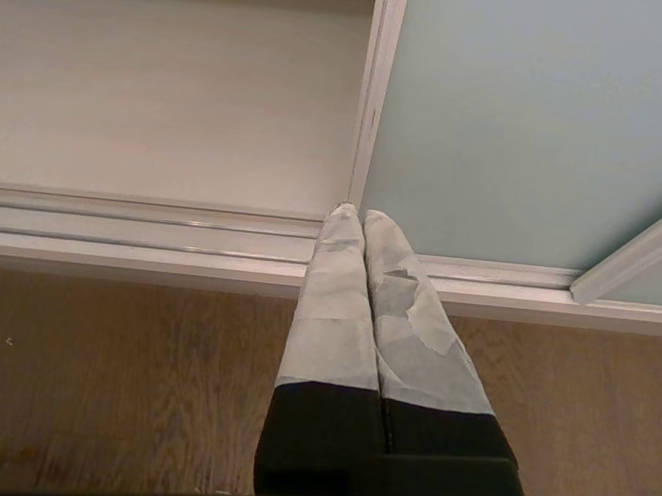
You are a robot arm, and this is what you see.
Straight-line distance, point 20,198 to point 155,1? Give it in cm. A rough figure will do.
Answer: 42
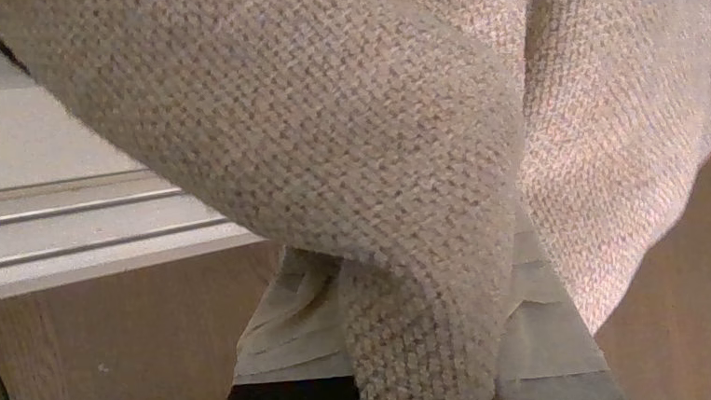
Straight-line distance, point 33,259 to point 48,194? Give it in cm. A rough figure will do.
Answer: 7
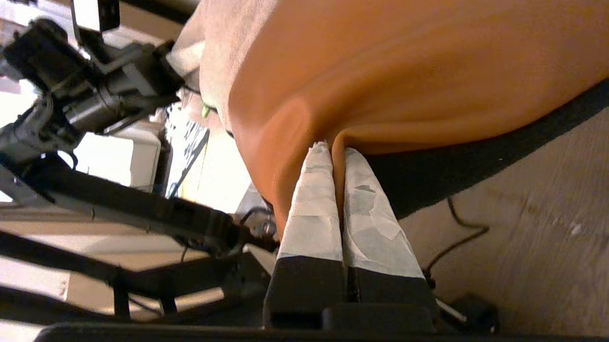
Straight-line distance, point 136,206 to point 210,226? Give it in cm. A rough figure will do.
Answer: 14
